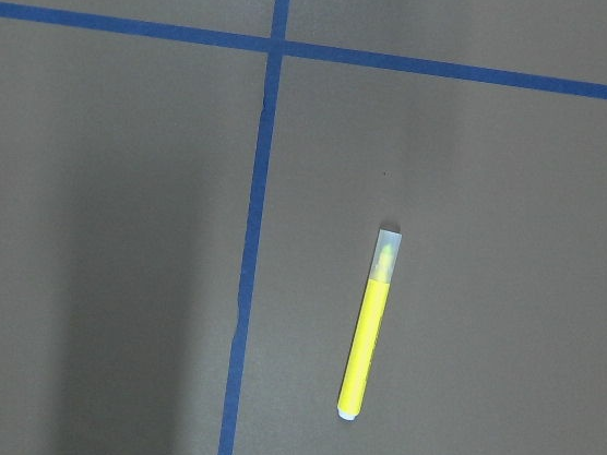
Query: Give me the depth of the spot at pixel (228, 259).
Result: 354 mm
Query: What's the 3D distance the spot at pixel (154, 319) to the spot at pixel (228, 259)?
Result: 67 mm
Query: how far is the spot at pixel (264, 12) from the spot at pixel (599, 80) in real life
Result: 245 mm
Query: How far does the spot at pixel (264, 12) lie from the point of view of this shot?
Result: 351 mm
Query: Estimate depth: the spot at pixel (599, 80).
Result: 366 mm
